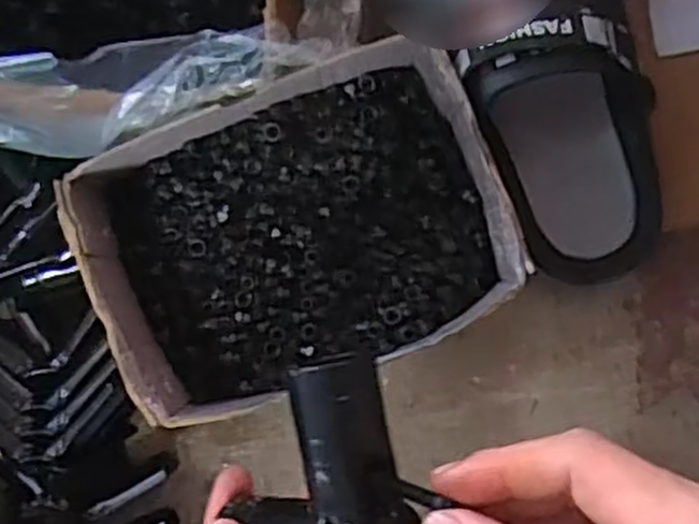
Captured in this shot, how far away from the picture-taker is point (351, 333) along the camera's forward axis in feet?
1.525

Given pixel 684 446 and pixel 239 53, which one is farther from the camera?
pixel 684 446

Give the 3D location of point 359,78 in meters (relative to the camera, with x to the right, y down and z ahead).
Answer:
(0.005, -0.101, 0.468)

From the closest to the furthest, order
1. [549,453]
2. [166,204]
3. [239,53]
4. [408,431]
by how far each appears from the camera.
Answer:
[549,453] → [239,53] → [166,204] → [408,431]

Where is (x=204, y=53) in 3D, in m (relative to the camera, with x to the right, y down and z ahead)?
(-0.071, -0.103, 0.414)

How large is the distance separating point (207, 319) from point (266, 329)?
3.3cm

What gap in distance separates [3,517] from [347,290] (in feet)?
0.752

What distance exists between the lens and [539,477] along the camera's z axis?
0.242 meters

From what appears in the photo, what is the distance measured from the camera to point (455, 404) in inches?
20.20

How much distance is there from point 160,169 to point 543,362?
24.9cm

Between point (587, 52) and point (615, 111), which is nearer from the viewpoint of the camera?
point (587, 52)

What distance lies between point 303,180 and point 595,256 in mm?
172

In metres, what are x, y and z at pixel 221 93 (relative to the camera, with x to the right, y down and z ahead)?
(-0.064, -0.084, 0.420)

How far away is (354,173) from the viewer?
464 mm

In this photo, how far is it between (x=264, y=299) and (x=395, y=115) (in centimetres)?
12.4

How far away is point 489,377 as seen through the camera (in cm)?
50.9

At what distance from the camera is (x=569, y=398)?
504 millimetres

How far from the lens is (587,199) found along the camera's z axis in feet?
1.594

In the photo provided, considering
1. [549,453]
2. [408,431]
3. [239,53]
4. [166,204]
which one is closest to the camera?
[549,453]

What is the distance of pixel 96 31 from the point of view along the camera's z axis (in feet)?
1.616

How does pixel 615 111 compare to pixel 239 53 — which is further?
pixel 615 111

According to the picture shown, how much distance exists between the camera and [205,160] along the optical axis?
46.1 cm

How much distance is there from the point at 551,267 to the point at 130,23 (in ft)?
0.944
